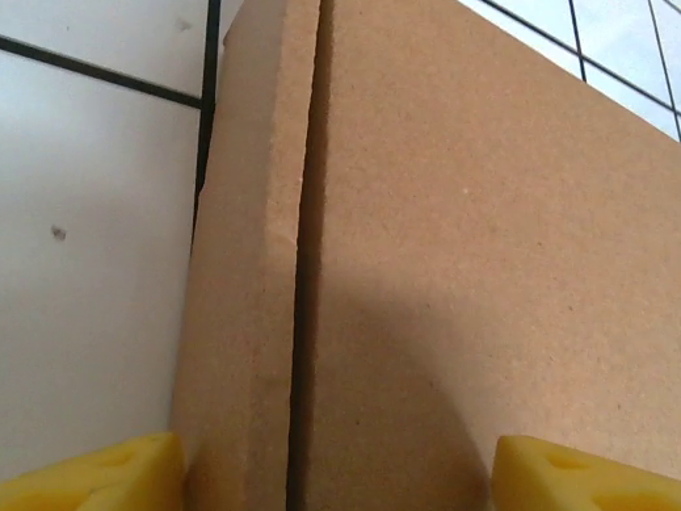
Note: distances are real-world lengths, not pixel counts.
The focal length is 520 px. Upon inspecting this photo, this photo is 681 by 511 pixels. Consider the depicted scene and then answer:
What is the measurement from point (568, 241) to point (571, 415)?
0.045 meters

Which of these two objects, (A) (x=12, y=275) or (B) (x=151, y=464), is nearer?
(B) (x=151, y=464)

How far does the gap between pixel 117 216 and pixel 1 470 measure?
0.193 feet

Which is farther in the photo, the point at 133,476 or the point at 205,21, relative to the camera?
the point at 205,21

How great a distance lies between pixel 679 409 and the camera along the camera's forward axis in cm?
14.3

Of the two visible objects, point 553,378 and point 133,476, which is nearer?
point 133,476

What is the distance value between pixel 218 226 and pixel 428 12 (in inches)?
2.98

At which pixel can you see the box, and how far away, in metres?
(505, 281), 0.120 metres

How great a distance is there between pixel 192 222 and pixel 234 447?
70 millimetres

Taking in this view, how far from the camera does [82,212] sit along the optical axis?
120 millimetres

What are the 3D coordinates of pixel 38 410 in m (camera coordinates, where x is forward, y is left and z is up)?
(0.104, 0.062, -0.032)

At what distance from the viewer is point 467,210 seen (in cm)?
12.0

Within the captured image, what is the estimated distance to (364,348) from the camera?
0.094m

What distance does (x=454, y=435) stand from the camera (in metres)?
0.099

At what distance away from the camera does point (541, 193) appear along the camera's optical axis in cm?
13.6

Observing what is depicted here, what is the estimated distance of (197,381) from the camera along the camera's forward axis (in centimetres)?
10.3

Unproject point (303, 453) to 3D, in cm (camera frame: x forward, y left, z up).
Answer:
(8.3, 0.6, -3.2)

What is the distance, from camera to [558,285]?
0.130 m
